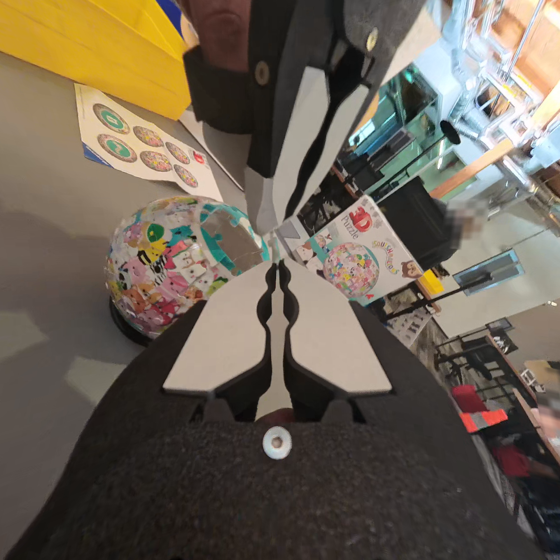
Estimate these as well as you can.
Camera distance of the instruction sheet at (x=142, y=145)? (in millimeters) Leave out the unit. 354
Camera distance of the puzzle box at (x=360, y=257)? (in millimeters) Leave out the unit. 490
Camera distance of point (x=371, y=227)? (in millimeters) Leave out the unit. 469
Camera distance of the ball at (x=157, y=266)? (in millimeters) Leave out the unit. 144
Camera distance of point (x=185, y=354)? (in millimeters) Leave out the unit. 72
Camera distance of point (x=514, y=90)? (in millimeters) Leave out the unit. 3520
